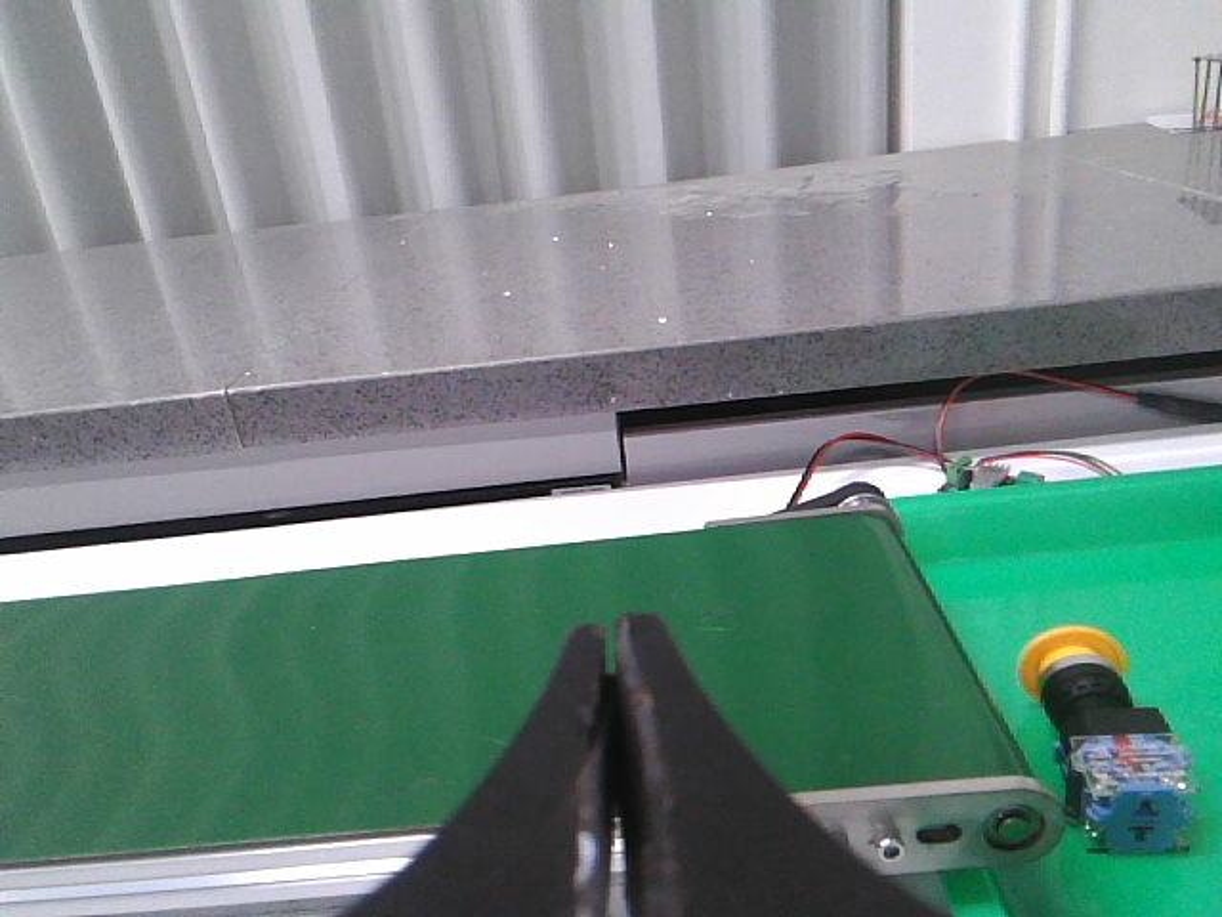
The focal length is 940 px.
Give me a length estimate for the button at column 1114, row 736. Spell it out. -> Eight centimetres
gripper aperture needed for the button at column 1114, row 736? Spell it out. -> Four centimetres
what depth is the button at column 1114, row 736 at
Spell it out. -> Thirty-two centimetres
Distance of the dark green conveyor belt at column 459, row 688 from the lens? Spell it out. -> Thirty-two centimetres
